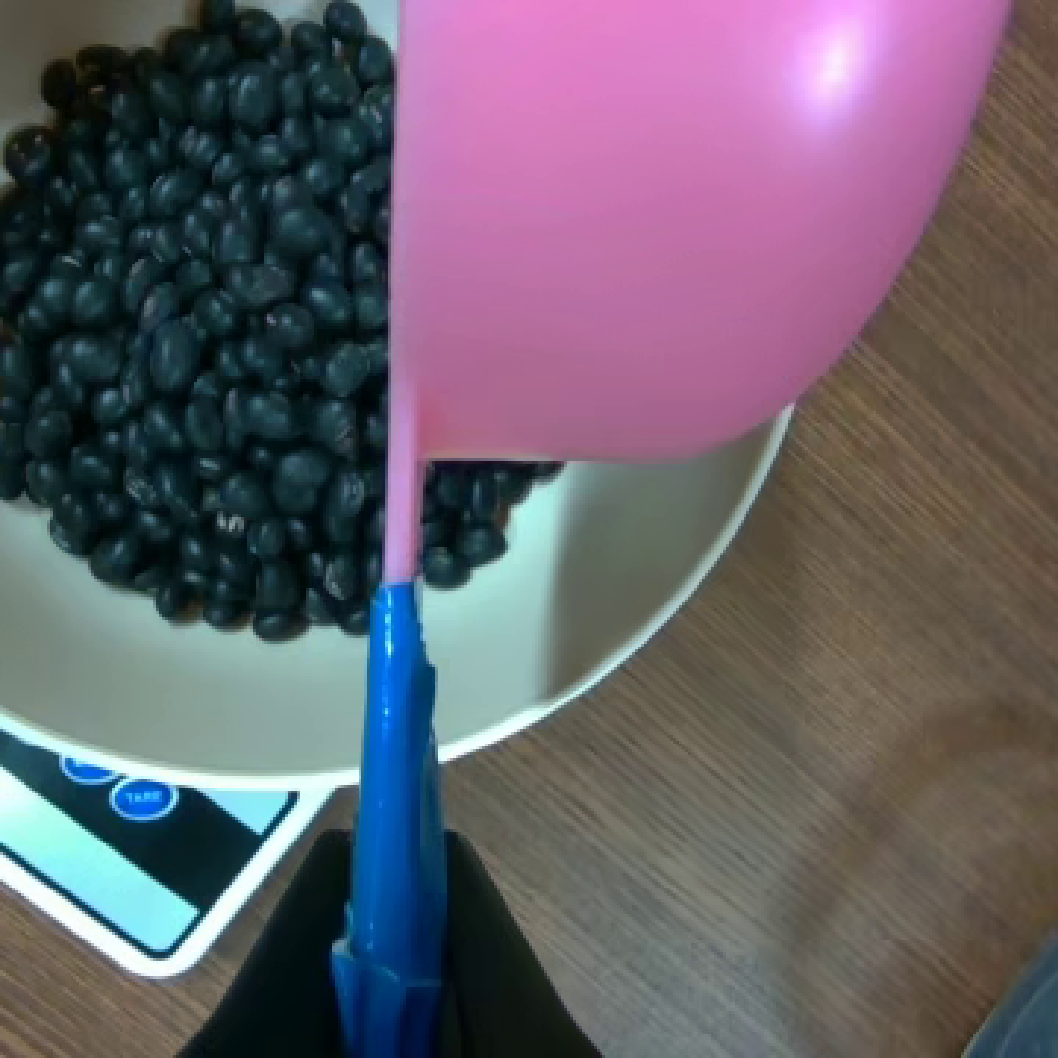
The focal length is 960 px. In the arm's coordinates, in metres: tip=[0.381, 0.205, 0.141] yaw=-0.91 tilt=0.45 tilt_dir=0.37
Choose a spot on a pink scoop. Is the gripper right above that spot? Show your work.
Pink scoop: at (671, 218)
Where the gripper would land: (349, 757)
Offset right in the image ≈ 0.018 m
Offset up in the image ≈ 0.059 m
Image right, in the arm's axes = (cos(yaw), sin(yaw)) = (cos(-0.91), sin(-0.91)) = (0.614, -0.790)
Image up, in the arm's axes = (-sin(yaw), cos(yaw)) = (0.790, 0.614)
Move = offset right · image right + offset up · image up = 0.018 · (0.614, -0.790) + 0.059 · (0.790, 0.614) = (0.058, 0.022) m
Goal = tip + move = (0.381, 0.205) + (0.058, 0.022) = (0.439, 0.227) m
Distance to move = √(0.058² + 0.022²) = 0.062 m
Lined up (within 0.02 m)? 0.062 ≥ 0.02, so no
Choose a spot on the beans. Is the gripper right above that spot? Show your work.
Beans: at (171, 324)
Where the gripper would land: (349, 757)
Offset right in the image ≈ -0.030 m
Offset up in the image ≈ 0.072 m
Image right, in the arm's axes = (cos(yaw), sin(yaw)) = (cos(-0.91), sin(-0.91)) = (0.614, -0.790)
Image up, in the arm's axes = (-sin(yaw), cos(yaw)) = (0.790, 0.614)
Move = offset right · image right + offset up · image up = -0.030 · (0.614, -0.790) + 0.072 · (0.790, 0.614) = (0.038, 0.068) m
Goal = tip + move = (0.381, 0.205) + (0.038, 0.068) = (0.419, 0.273) m
Distance to move = √(0.038² + 0.068²) = 0.078 m
Lined up (within 0.02 m)? 0.078 ≥ 0.02, so no
